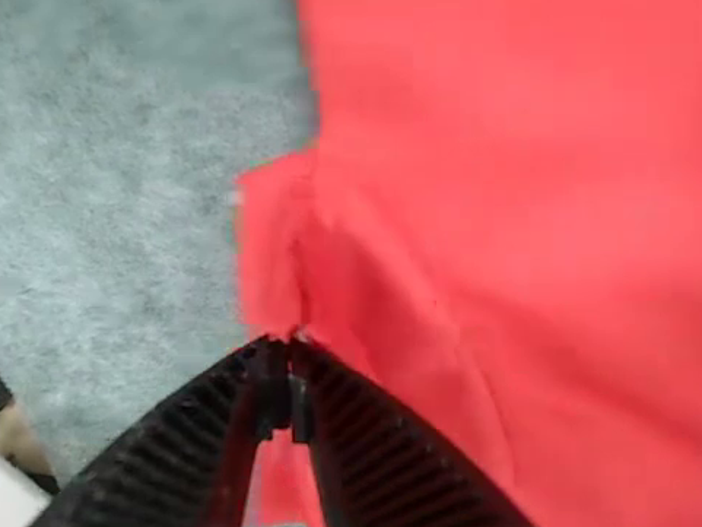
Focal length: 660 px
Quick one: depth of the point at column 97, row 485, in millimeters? It's 90 millimeters away.
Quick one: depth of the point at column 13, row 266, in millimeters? It's 168 millimeters away.
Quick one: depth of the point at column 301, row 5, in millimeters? It's 127 millimeters away.
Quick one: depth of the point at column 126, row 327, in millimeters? It's 175 millimeters away.
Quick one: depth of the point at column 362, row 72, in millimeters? It's 132 millimeters away.
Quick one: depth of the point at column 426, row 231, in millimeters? It's 144 millimeters away.
